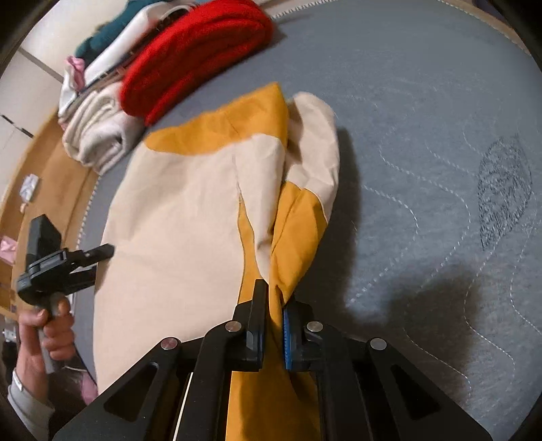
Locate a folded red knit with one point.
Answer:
[196,54]

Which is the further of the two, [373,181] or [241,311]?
[373,181]

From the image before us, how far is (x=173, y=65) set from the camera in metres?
0.44

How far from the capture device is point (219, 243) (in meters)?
0.17

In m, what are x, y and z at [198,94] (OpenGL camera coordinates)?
(-0.228, 0.421, -0.524)

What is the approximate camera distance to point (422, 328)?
11.0 centimetres

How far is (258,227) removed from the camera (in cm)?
13.8

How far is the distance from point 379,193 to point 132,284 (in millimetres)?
262

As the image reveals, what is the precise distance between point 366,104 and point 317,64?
0.565 ft

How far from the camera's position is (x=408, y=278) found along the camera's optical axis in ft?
0.43

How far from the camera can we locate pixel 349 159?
0.621 feet

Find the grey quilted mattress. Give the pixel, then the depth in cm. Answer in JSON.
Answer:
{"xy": [423, 102], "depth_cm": 16.3}

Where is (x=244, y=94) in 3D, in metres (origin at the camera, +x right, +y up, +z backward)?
(-0.055, 0.277, -0.361)

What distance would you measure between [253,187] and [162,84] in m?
0.67

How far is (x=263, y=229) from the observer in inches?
5.40

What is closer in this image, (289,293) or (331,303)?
(289,293)

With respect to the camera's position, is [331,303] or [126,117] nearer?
[331,303]

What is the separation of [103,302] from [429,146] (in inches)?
16.46

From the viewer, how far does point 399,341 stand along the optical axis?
0.12 meters
